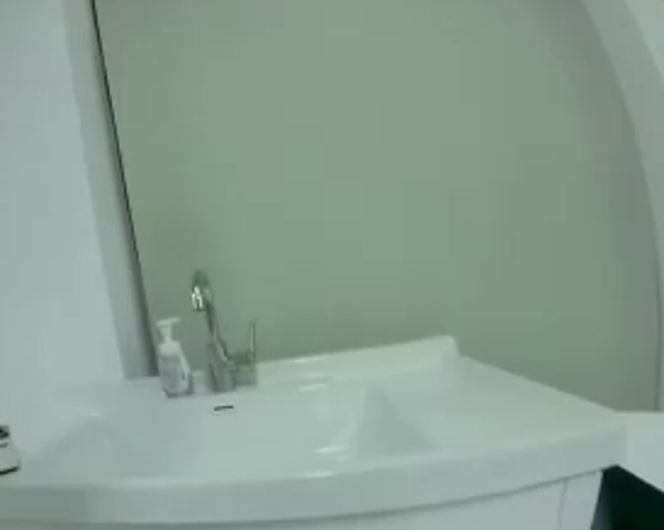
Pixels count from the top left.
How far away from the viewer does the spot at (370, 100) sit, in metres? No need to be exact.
1.04 metres
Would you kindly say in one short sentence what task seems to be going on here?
No clear task is visible; the camera is simply facing a washbasin.
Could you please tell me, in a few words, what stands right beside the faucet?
A white pump bottle
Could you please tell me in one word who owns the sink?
Unknown
